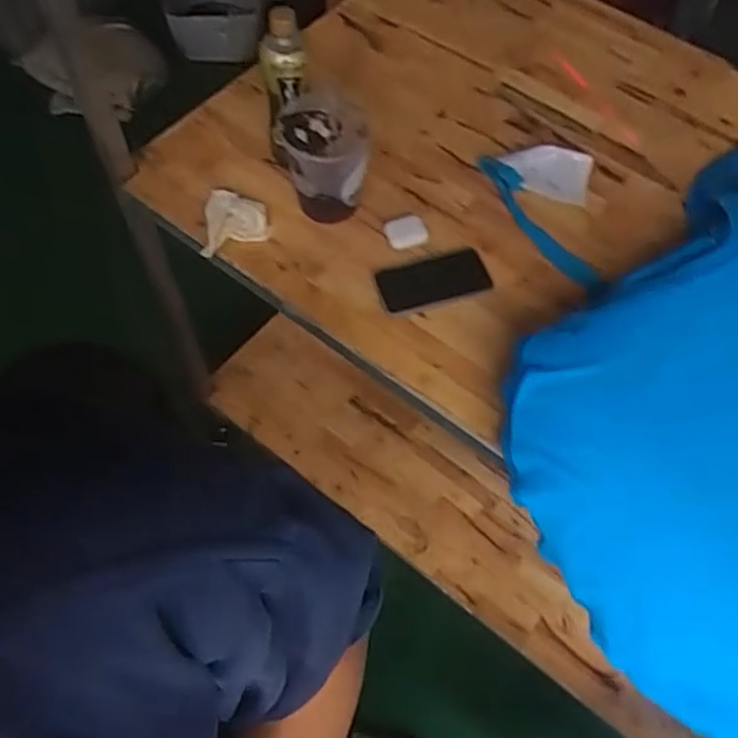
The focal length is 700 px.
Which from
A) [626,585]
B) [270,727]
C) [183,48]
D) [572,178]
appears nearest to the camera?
[270,727]

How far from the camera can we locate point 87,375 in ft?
4.421

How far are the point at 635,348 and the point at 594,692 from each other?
0.853 metres

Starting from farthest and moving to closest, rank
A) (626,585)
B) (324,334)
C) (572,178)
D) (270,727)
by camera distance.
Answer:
(572,178), (324,334), (626,585), (270,727)

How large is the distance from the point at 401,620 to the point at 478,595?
201 mm

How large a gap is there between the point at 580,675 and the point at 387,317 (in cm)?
83.9

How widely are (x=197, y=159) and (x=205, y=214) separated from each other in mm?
148

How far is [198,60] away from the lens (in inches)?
97.50

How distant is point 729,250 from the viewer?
2.507ft

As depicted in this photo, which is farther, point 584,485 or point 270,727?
point 584,485

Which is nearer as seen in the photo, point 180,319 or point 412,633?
point 180,319

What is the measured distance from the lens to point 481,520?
1454 mm

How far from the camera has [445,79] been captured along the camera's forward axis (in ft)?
3.715

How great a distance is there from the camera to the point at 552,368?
0.715 metres

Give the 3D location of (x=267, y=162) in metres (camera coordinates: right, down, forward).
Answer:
(-0.149, -0.303, 1.024)

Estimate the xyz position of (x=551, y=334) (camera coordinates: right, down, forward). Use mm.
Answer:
(193, -37, 739)

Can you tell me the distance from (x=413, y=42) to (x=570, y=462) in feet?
2.712

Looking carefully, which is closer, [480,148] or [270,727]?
[270,727]

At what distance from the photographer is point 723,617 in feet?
2.078

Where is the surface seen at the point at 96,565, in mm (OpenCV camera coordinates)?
(-80, 58, 206)

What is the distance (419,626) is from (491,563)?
0.219m

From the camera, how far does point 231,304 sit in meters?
1.584

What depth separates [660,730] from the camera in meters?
1.233
